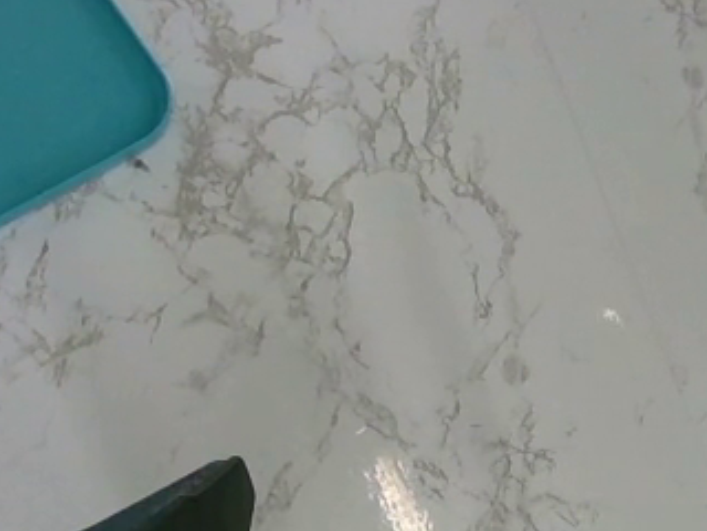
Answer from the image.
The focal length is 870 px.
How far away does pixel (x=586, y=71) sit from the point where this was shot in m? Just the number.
0.431

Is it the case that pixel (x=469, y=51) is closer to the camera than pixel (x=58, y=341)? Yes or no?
No.

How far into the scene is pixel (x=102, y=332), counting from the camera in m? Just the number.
0.343

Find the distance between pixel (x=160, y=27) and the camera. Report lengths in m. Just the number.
0.382

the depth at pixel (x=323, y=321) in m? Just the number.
0.364

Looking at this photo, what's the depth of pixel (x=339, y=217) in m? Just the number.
0.378

